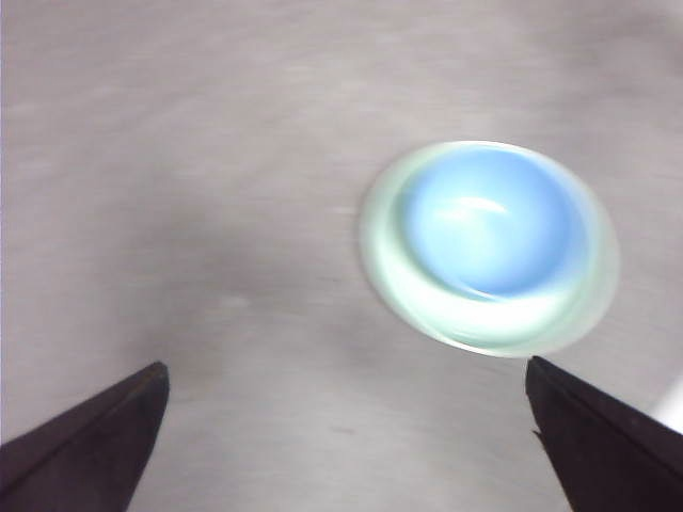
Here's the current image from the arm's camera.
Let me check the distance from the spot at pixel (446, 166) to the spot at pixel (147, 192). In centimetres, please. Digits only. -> 27.0
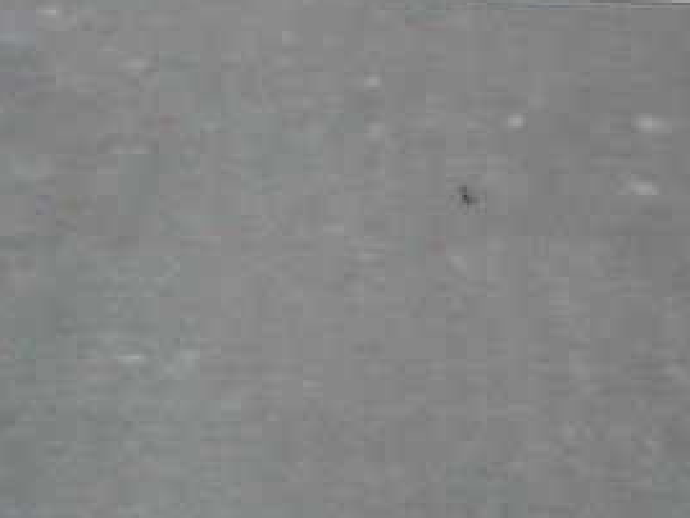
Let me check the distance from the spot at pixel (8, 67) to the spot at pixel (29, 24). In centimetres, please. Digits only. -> 6.4
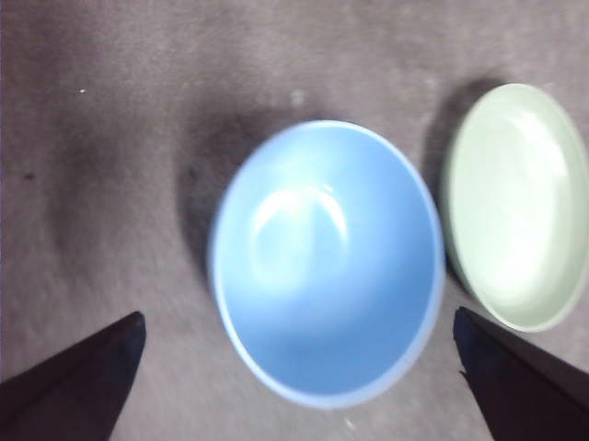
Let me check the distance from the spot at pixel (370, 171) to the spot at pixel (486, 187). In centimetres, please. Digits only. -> 15.2
